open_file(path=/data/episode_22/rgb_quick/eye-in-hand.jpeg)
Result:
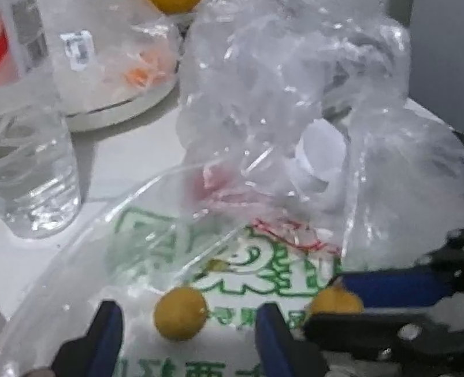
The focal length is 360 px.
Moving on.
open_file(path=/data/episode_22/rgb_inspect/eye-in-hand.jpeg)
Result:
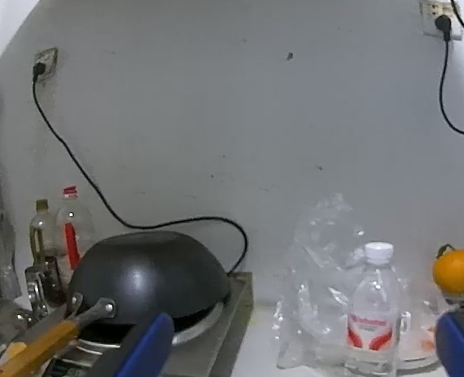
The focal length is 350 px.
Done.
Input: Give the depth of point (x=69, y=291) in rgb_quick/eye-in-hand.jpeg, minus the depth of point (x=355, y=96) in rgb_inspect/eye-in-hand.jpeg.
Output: -51.3 centimeters
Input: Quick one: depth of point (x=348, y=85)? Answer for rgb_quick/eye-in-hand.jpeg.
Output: approximately 19.9 centimeters
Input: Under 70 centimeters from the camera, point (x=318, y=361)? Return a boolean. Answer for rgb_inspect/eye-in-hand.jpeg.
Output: true
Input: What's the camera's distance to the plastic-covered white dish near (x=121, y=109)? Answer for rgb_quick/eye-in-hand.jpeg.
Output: approximately 28.0 centimeters
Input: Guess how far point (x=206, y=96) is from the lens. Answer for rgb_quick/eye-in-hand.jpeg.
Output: approximately 19.8 centimeters
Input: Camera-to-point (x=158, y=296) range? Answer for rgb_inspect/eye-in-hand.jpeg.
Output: approximately 49.6 centimeters
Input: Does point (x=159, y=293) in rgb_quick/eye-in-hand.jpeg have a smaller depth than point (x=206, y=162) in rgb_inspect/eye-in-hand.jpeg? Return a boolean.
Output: true
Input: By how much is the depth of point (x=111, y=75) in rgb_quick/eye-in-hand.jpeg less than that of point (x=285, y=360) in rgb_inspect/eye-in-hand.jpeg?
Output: 22.0 centimeters
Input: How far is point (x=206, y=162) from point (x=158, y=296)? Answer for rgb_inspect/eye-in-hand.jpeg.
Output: approximately 33.3 centimeters
